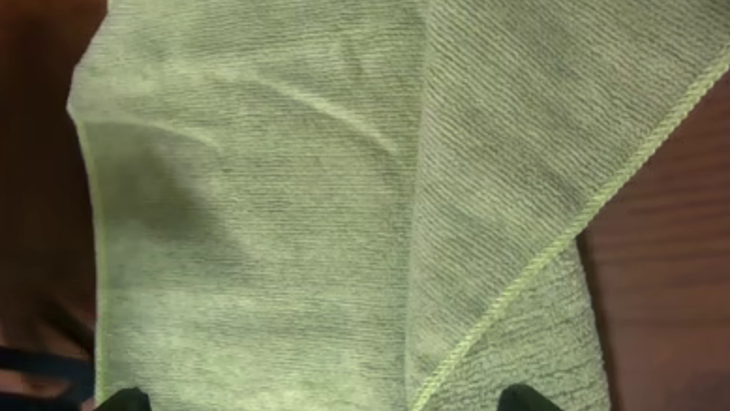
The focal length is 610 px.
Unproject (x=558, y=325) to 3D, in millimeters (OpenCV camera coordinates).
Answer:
(63, 40, 205)

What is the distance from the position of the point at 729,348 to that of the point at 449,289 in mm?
95

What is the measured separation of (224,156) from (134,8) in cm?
7.6

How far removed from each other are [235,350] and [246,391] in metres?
0.02

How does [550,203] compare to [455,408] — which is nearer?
[550,203]

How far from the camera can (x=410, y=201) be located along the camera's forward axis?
229 millimetres

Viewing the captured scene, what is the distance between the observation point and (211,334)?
0.26m

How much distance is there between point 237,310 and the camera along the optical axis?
25.7 cm

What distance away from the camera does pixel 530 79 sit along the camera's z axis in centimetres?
19.8

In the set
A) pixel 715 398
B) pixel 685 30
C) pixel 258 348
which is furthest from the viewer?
pixel 258 348

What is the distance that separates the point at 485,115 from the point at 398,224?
0.05 metres

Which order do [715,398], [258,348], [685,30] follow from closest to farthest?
[685,30]
[715,398]
[258,348]

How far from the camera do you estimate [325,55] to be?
0.755 ft

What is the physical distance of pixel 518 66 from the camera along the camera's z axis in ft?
0.66

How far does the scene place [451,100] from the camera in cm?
20.4

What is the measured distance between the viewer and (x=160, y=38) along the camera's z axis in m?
0.25

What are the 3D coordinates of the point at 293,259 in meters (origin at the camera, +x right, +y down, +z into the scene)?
(-0.029, 0.022, 0.246)

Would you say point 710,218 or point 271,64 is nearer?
point 710,218

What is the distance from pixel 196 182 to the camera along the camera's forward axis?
254 millimetres

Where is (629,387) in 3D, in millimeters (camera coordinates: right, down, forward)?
(93, 65, 222)

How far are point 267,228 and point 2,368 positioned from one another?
0.468ft

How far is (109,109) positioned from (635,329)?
22.7cm

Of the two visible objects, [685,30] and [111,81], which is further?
[111,81]
